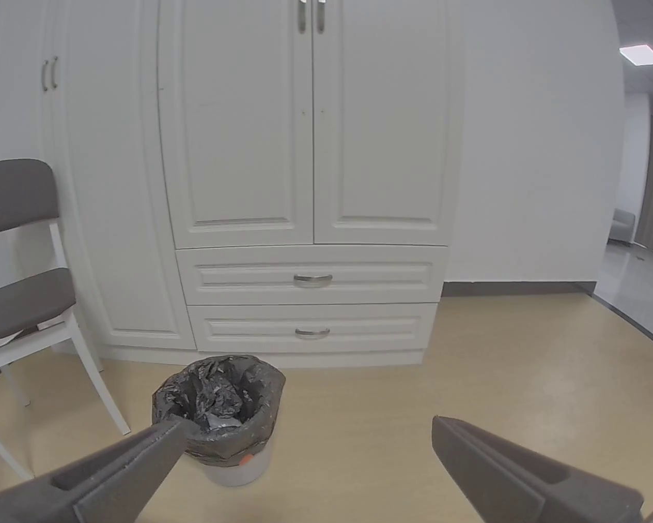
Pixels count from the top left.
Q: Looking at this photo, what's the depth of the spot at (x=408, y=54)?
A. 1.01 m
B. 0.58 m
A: B
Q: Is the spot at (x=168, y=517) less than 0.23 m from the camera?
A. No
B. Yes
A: A
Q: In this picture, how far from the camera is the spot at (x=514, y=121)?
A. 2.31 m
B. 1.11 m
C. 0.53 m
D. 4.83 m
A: B
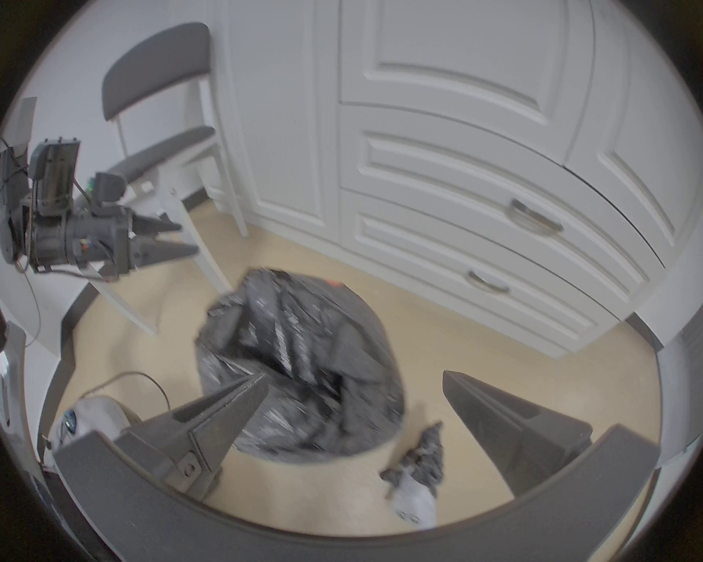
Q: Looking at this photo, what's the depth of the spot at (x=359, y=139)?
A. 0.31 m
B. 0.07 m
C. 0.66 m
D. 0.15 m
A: A
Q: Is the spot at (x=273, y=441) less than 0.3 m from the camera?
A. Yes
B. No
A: A
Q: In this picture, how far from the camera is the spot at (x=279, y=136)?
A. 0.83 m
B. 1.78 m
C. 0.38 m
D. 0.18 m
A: C
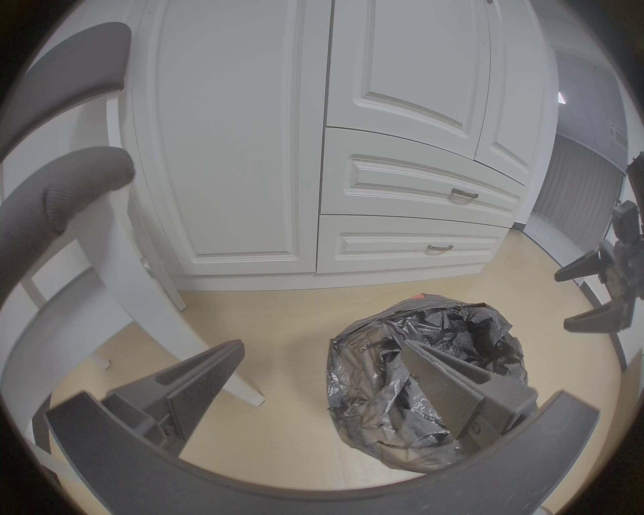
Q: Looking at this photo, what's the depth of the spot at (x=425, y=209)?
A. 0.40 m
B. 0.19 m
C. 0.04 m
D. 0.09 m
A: A
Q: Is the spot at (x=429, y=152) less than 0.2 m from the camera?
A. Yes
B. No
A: B
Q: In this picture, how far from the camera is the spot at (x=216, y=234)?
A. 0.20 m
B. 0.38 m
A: B
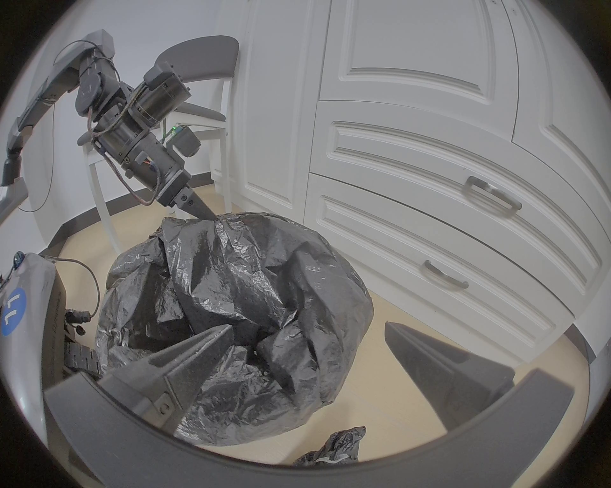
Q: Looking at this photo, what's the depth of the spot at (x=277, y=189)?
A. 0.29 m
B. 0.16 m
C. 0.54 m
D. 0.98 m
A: C
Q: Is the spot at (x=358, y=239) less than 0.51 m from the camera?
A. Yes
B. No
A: A
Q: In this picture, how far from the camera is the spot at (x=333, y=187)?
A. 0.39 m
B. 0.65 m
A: A
